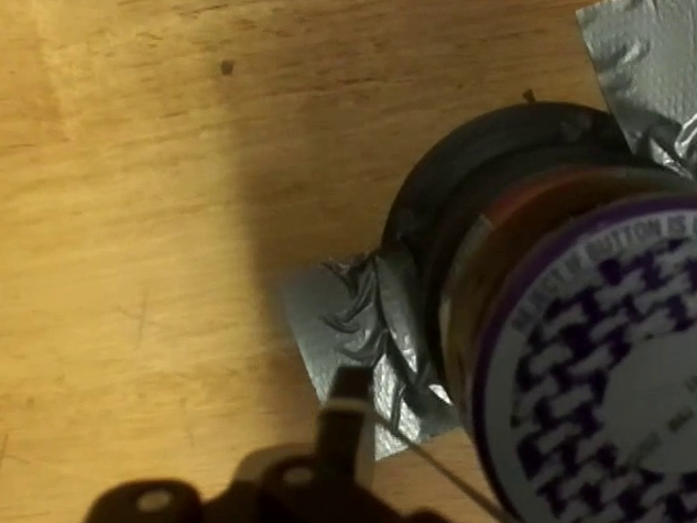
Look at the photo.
Tell me the distance from the viewpoint to pixel (287,438). I need it in cm. Leave out the unit.
27.1
Depth to pixel (214,135), please. I need it in cm. Leave out the unit.
25.2
What distance is pixel (656,43) from the camera at? I need it in cm. Leave out the unit.
23.6
how far is it pixel (621,66) to pixel (287,438)
I need it in cm. Leave out the unit.
15.9
distance pixel (656,43) and pixel (693,42)
I need it in cm. Leave out the unit.
1.1
At what distance from the camera does pixel (229,83) appear? I need it in cm. Leave out the unit.
24.8
Is pixel (693,42) less than 10 centimetres out from the lens? Reply YES or NO.
NO
Give the depth of pixel (660,102) relative to the camera. I need it in cm. Leave out the unit.
23.9
